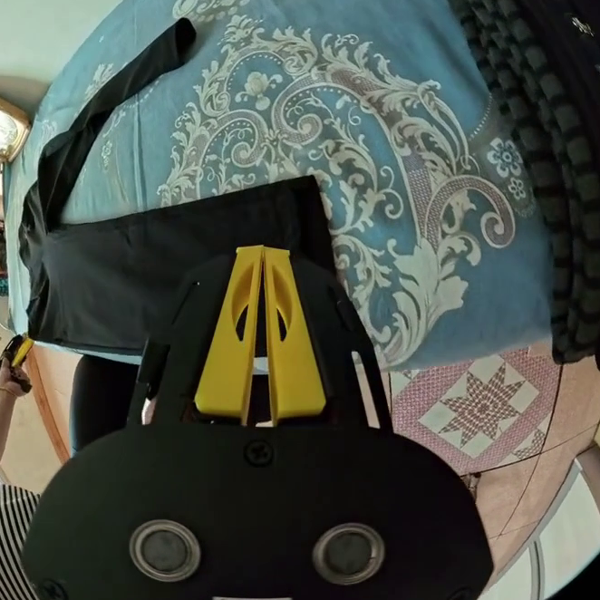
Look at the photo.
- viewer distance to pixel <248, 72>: 10.5 in
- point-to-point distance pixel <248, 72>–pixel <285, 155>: 6.3 in
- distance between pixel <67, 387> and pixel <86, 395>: 107.2 in
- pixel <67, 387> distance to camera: 80.6 in
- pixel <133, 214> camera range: 14.5 in
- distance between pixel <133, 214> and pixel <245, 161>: 9.5 in
